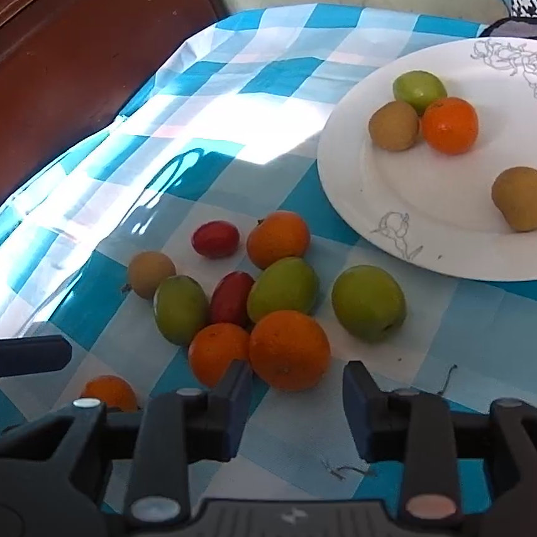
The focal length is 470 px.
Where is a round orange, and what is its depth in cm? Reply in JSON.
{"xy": [220, 344], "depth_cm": 19.5}
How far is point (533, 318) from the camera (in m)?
0.180
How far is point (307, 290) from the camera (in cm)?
20.4
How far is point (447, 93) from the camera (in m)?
0.277
